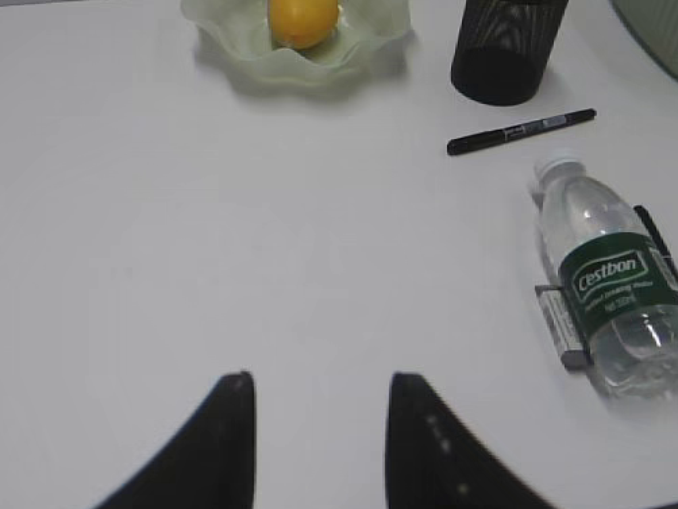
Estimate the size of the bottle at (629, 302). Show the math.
Real span: about 16.9 cm
Opposite edges: (572, 151), (663, 390)
Span in pixels = sqrt((663 - 572)^2 + (390 - 151)^2) = 256 px
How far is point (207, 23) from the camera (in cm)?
55.5
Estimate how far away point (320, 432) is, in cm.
36.6
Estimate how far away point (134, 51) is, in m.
0.603
